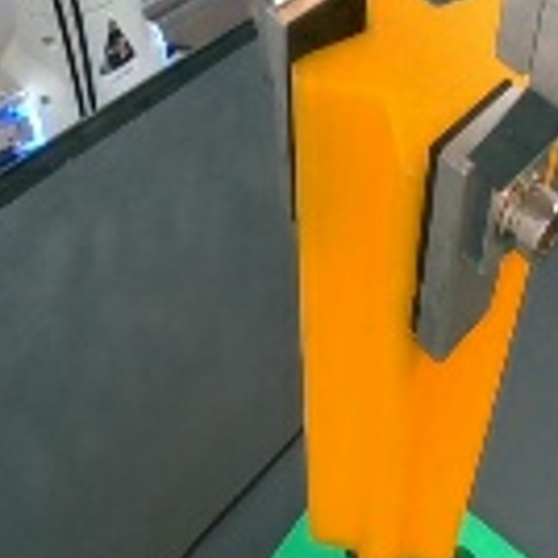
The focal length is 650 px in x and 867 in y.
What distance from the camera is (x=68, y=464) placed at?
41.9 centimetres

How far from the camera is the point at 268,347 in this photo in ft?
1.623

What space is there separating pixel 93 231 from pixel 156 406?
0.314 ft

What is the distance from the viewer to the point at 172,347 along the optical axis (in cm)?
46.0

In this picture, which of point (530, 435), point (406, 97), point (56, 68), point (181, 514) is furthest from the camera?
point (56, 68)

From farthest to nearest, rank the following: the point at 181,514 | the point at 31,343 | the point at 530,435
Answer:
the point at 530,435 > the point at 181,514 > the point at 31,343

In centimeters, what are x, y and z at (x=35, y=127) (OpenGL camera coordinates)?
(-22.6, 10.4, -64.4)

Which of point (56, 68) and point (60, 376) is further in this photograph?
point (56, 68)

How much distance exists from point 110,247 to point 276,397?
14.5 centimetres

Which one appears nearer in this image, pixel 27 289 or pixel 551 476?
pixel 27 289

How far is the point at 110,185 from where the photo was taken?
452 mm

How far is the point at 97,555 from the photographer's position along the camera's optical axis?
42.1 cm

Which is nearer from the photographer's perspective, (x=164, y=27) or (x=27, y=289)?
(x=27, y=289)

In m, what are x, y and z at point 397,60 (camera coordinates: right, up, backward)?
(0.025, 0.033, -0.137)

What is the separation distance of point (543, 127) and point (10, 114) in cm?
64.5

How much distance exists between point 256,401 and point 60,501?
14.5 cm

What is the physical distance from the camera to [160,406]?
45.1cm

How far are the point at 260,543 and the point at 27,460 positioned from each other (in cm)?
15.9

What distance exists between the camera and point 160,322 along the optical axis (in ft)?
1.501

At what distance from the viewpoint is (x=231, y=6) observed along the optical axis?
1.063m

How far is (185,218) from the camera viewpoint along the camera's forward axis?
0.475 m

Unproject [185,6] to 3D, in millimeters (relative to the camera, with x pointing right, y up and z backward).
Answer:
(-134, 296, -1008)

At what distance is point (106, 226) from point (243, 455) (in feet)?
0.503
